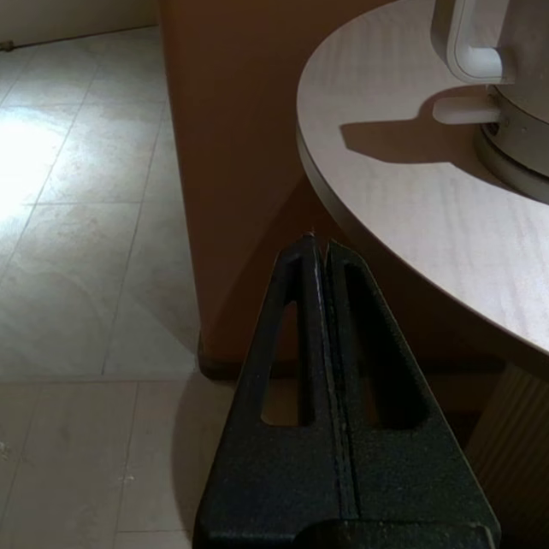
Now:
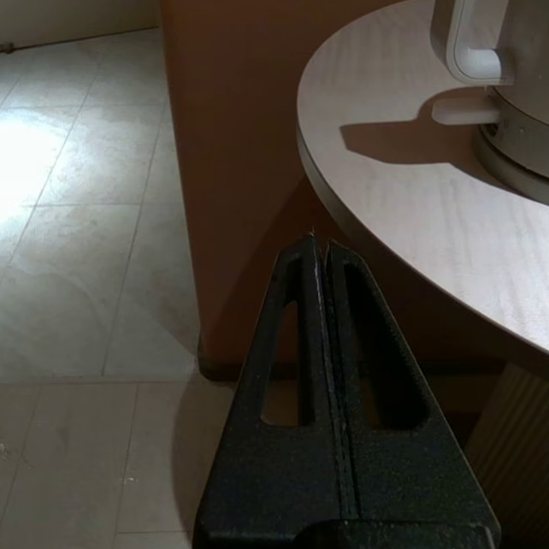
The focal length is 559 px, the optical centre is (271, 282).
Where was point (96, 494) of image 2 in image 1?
[96, 493]
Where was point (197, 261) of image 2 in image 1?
[197, 260]
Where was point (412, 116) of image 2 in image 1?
[413, 115]
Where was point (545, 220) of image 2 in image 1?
[546, 220]
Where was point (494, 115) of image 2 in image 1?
[495, 114]
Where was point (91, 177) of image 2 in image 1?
[92, 175]
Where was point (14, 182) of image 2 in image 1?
[14, 181]
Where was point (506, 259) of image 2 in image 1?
[507, 259]
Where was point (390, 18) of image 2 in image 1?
[390, 16]
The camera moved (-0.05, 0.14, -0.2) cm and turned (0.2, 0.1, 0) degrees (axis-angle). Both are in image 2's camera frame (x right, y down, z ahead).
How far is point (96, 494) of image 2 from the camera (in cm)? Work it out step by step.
In image 1: (96, 493)
Lens distortion: small
Without the rotation = (96, 493) rotated by (-0.2, -0.1, 0) degrees = (95, 495)
Disparity in x = 95 - 96 = -1 px, too small to triangulate
Depth ≈ 97.3 cm
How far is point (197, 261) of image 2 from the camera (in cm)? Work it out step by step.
In image 1: (197, 260)
Lens distortion: small
Without the rotation = (197, 260) rotated by (-0.2, -0.1, 0) degrees = (196, 262)
Disparity in x = 196 - 197 = -1 px, too small to triangulate
Depth ≈ 93.5 cm
